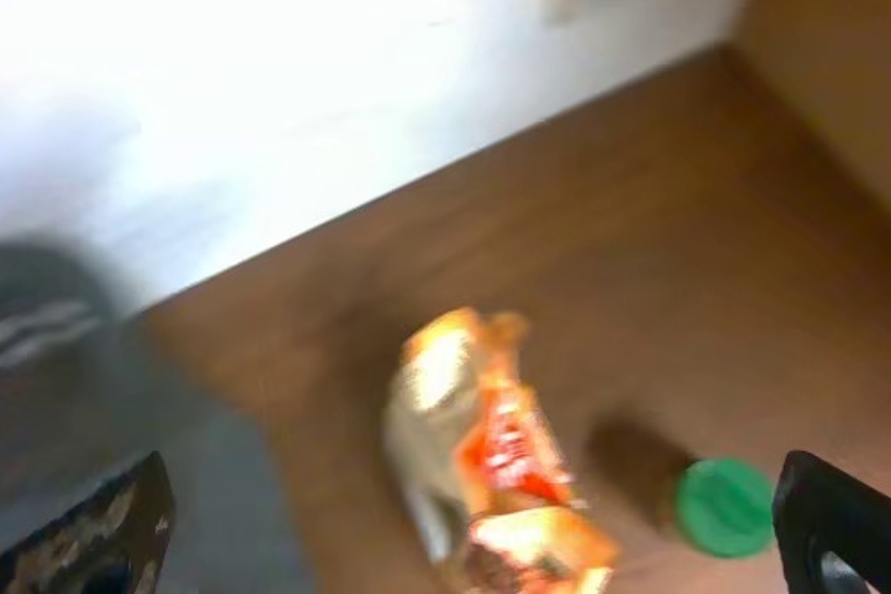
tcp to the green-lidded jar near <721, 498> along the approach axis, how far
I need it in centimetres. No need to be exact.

The axial distance from the jaws to the green-lidded jar near <721, 498> is 22 centimetres.

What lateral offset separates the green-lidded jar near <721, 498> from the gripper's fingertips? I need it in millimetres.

Lining my fingers up with the green-lidded jar near <721, 498> takes a sideways move of 164 millimetres to the right.

